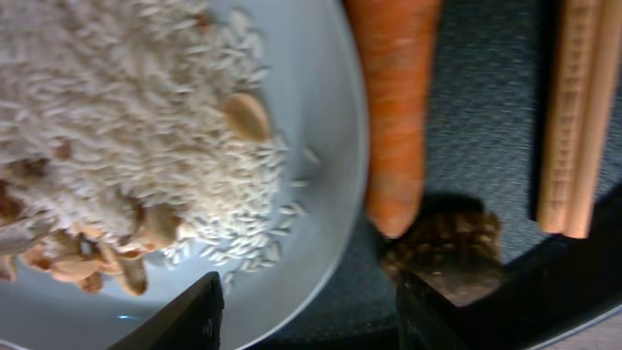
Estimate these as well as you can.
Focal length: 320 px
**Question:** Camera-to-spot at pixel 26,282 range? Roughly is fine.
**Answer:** ~13cm

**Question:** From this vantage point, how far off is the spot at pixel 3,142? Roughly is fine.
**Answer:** ~9cm

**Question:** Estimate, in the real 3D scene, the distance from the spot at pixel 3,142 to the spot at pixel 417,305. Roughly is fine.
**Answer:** ~12cm

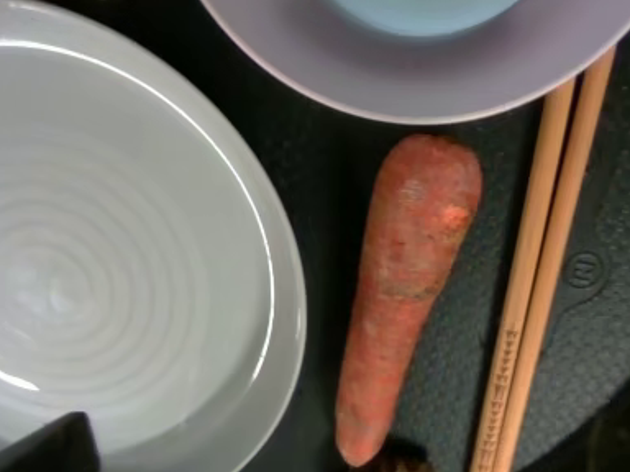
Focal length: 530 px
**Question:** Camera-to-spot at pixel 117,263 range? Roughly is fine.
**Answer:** ~19cm

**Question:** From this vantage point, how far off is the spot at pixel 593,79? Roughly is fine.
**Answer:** ~16cm

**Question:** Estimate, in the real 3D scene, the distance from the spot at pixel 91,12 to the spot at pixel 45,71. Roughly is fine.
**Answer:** ~2cm

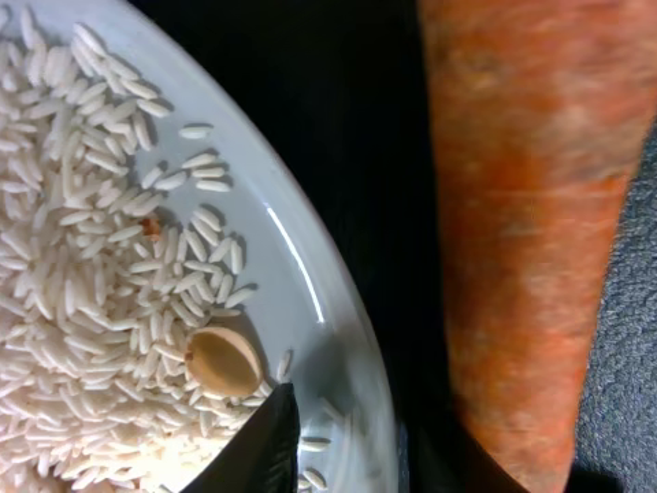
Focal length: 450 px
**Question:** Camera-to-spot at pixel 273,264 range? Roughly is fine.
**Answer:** ~9cm

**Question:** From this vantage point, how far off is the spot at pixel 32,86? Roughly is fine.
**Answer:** ~8cm

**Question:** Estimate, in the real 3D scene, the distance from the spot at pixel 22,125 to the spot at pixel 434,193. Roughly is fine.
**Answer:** ~8cm

